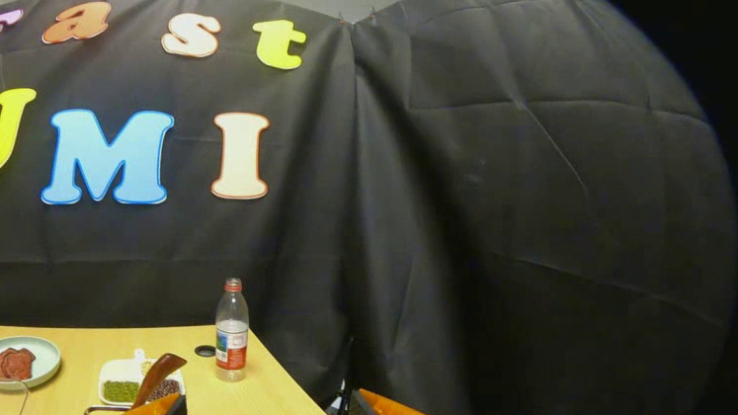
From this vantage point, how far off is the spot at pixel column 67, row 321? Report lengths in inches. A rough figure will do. The camera is 19 inches from the spot at pixel column 67, row 321.
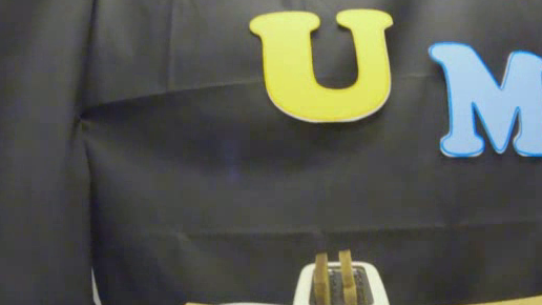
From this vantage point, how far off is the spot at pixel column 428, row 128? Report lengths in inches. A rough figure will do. The camera is 28 inches from the spot at pixel column 428, row 128.
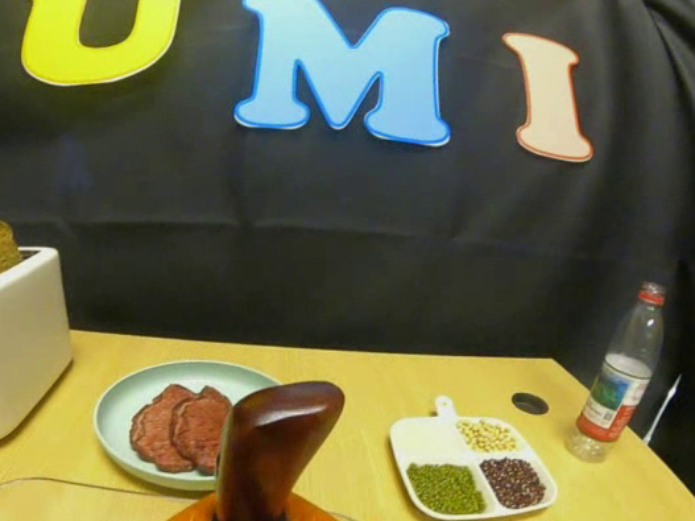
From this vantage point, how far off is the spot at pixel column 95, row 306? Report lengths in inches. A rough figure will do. The camera is 24 inches from the spot at pixel column 95, row 306.
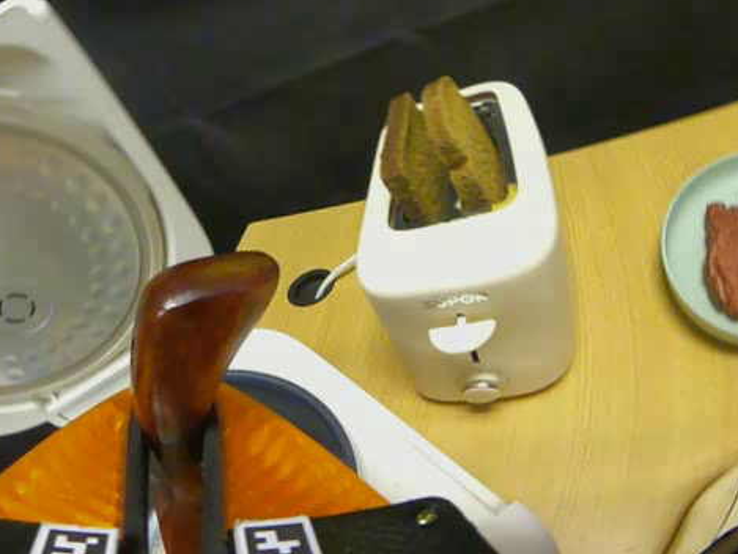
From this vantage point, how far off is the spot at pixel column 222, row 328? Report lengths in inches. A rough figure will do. The camera is 4 inches from the spot at pixel column 222, row 328.
